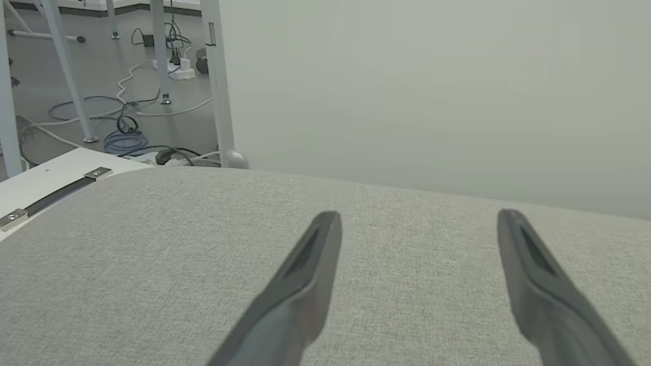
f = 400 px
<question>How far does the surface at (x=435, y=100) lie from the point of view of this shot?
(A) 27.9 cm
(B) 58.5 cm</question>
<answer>B</answer>
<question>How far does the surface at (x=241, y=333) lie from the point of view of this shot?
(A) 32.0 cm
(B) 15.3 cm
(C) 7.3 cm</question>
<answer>C</answer>
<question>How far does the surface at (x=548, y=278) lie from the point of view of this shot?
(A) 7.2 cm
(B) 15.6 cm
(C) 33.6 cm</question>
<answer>A</answer>
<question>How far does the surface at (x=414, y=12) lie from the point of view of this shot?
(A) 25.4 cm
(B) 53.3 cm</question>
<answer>B</answer>
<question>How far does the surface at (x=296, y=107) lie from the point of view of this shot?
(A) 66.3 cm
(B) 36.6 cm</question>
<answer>A</answer>
